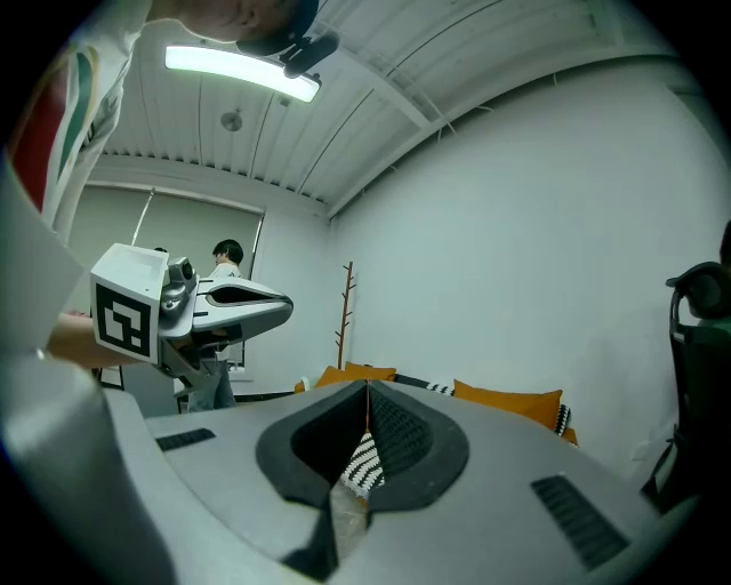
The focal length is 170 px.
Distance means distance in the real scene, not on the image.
Distance, the spot at (435, 301) to the spot at (320, 238)? -> 1.82m
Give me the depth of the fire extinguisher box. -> not in frame
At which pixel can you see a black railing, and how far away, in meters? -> black railing not visible
From where the camera sits, does the spot at (480, 178) lie nearer than the spot at (412, 178)? Answer yes or no. -> yes
